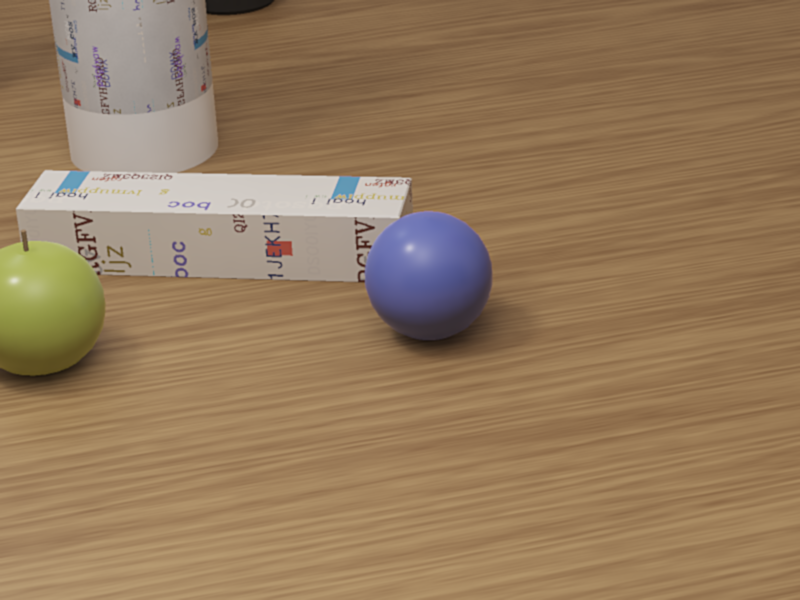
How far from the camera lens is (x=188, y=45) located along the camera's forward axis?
1.03m

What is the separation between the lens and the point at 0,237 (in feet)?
3.23

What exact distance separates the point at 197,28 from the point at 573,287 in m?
0.28

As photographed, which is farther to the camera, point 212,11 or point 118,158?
point 212,11

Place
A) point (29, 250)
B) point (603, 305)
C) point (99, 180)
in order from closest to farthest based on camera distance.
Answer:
1. point (29, 250)
2. point (603, 305)
3. point (99, 180)

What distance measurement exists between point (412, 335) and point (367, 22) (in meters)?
0.47

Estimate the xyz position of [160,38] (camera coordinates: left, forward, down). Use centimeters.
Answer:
(13.4, 101.2, -14.6)

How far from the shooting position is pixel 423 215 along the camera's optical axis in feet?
2.78

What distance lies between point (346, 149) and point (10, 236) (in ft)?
0.68

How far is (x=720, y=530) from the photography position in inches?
28.35

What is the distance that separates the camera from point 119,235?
926 mm

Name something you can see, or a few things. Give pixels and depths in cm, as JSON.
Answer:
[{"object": "box", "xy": [216, 222], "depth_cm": 91.4}]

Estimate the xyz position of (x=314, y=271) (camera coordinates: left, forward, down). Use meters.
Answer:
(0.043, 0.920, -0.014)

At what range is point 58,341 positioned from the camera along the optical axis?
2.696 ft

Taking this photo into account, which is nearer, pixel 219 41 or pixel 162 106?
pixel 162 106

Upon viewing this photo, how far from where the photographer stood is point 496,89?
3.760 ft

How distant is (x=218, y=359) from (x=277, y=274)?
82mm

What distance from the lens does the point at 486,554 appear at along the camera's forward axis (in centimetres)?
71.2
